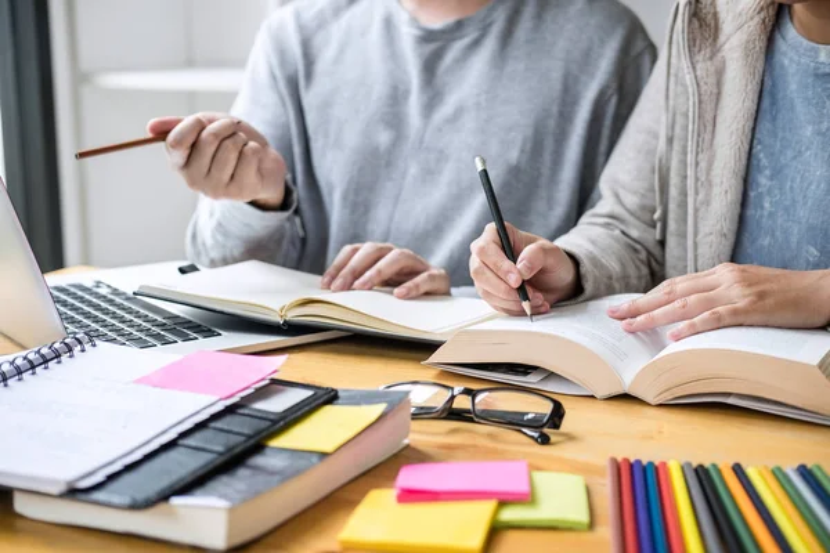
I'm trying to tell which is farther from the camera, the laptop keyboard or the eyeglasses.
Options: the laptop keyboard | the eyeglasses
the laptop keyboard
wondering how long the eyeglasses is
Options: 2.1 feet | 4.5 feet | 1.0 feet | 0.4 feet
0.4 feet
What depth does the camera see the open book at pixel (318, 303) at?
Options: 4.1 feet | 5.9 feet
4.1 feet
